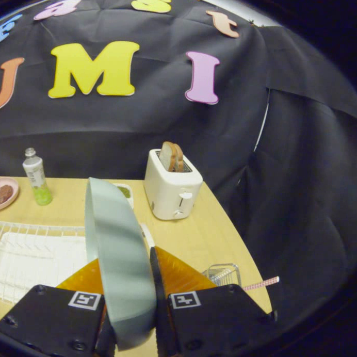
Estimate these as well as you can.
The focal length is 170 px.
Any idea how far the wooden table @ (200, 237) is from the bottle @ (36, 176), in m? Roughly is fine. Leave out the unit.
0.55
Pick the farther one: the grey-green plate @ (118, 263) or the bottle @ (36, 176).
bottle
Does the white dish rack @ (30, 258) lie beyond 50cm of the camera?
No
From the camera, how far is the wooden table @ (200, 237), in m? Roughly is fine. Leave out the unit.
0.49
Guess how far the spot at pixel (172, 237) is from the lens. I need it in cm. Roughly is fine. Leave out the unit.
46
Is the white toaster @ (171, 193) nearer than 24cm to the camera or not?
No
